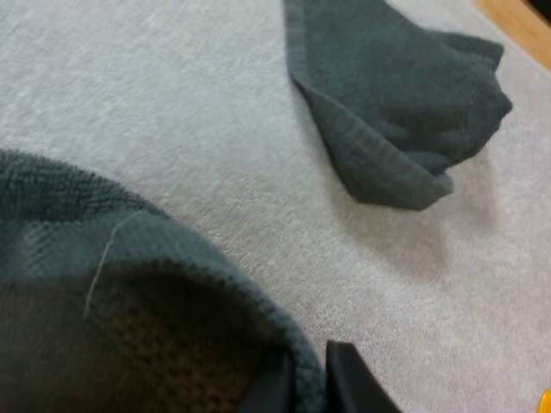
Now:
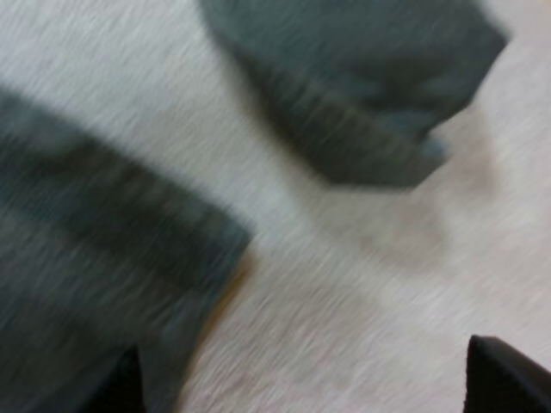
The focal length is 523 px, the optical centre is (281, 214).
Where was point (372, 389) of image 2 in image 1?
[370, 361]
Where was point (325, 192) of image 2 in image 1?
[355, 206]
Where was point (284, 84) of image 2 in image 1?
[336, 122]
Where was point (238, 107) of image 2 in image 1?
[300, 135]
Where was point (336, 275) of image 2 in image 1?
[355, 270]
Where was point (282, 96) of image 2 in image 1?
[334, 131]
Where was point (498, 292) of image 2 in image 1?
[484, 309]
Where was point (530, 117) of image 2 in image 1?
[533, 175]
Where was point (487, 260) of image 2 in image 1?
[479, 282]
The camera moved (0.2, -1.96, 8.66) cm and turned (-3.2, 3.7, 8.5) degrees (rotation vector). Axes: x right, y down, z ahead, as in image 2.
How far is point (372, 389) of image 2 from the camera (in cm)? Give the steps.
In image 1: (370, 361)
Lens distortion: small
With the camera's turn undone = (370, 361) rotated by (3.2, -3.7, -8.5) degrees = (353, 317)
Parallax in y = 317 - 389 = -72 px
Pixels from centre = 317 - 214 = 103 px
Depth = (focal length * move down - pixels from centre * move ahead) / parallax = (523 * (-1.96) - 103 * 8.66) / (-72) = (-1025.08 - 891.98) / (-72) = -1917.06 / (-72) = 26.6 cm
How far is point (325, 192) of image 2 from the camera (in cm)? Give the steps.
In image 1: (355, 206)
Lens distortion: small
With the camera's turn undone = (355, 206) rotated by (3.2, -3.7, -8.5) degrees = (317, 169)
Parallax in y = 169 - 192 = -23 px
Pixels from centre = 169 - 214 = -45 px
Depth = (focal length * move down - pixels from centre * move ahead) / parallax = (523 * (-1.96) - (-45) * 8.66) / (-23) = (-1025.08 - (-389.7)) / (-23) = -635.38 / (-23) = 27.6 cm
